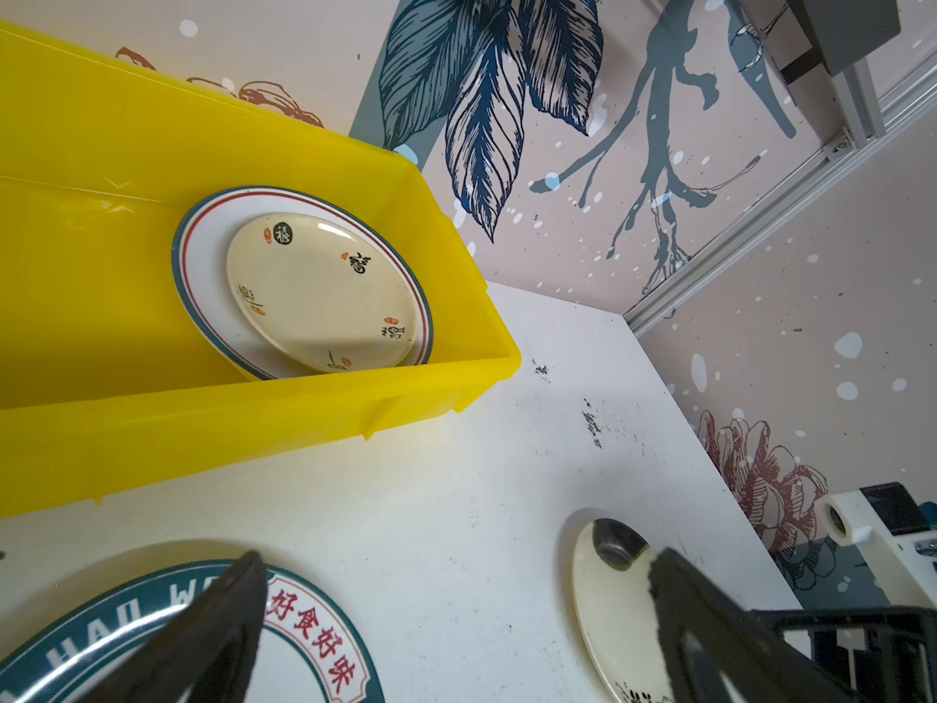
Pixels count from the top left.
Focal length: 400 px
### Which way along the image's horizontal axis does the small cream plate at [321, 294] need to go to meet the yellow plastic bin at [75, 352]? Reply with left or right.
left

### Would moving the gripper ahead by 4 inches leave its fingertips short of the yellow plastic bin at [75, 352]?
yes

